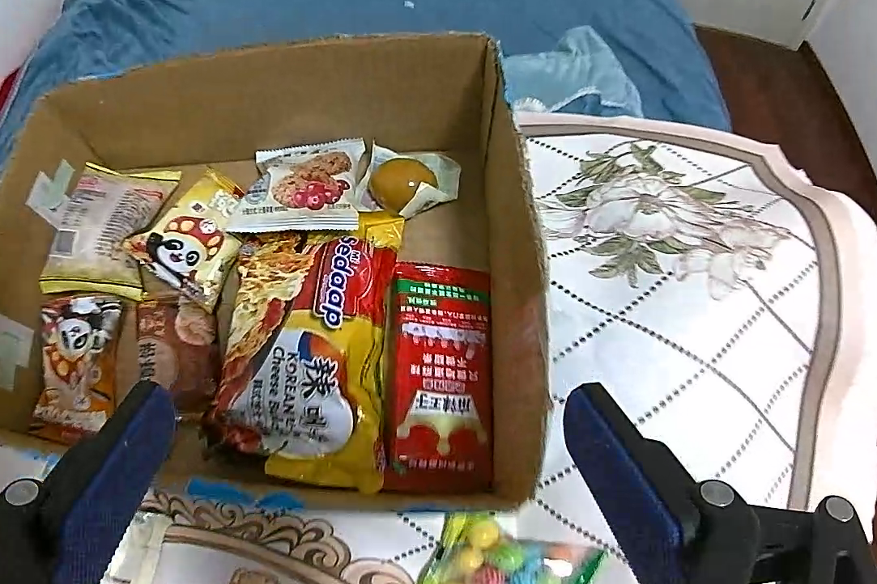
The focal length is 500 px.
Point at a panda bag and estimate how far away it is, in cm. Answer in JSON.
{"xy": [189, 250], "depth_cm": 32.3}
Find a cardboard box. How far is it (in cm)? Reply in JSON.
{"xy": [409, 90], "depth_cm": 31.0}
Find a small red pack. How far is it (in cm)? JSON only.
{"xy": [440, 370], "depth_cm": 27.0}
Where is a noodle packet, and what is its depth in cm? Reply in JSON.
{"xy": [300, 396], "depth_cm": 25.5}
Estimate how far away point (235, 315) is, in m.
0.290
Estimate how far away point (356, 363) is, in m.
0.261
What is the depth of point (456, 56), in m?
0.282
